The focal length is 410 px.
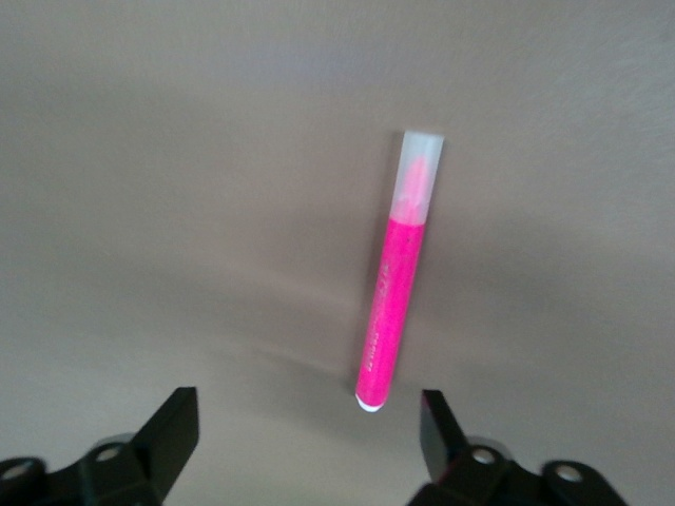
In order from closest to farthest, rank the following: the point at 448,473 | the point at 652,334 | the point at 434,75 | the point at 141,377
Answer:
the point at 448,473, the point at 434,75, the point at 652,334, the point at 141,377

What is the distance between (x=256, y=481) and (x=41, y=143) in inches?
8.22

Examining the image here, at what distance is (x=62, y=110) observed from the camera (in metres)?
0.171

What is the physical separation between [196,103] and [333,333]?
0.393 ft

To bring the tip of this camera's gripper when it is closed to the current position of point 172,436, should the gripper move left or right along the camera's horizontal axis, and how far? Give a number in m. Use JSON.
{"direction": "left", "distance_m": 0.042}

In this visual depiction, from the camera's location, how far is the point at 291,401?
21.6cm

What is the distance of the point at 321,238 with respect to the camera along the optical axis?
184 millimetres

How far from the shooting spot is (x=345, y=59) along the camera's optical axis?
0.157 m

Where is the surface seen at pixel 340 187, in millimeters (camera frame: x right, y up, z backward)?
(0, 29, -175)

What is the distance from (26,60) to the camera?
0.165m

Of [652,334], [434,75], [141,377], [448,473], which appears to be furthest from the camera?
[141,377]

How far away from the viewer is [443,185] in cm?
17.2

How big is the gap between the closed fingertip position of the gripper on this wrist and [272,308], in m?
0.052

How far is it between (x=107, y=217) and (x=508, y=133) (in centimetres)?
17.9

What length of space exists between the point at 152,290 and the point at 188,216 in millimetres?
44

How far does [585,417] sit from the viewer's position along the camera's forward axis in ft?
0.677

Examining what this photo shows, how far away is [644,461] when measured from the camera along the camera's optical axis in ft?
0.700

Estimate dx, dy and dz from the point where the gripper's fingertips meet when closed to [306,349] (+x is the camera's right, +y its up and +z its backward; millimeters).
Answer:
(-6, 12, -41)

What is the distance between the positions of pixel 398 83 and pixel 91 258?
162 millimetres

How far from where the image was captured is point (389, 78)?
158 mm

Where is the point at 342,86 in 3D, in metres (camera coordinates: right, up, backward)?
(0.001, 0.066, -0.160)

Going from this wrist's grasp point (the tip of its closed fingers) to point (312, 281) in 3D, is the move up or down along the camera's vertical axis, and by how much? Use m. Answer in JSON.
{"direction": "up", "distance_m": 0.047}

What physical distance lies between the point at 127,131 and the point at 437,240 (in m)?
0.142

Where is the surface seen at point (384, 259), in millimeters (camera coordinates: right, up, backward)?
(19, -2, -176)

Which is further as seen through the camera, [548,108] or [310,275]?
[310,275]

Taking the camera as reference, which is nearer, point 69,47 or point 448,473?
point 448,473

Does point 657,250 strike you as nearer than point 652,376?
Yes
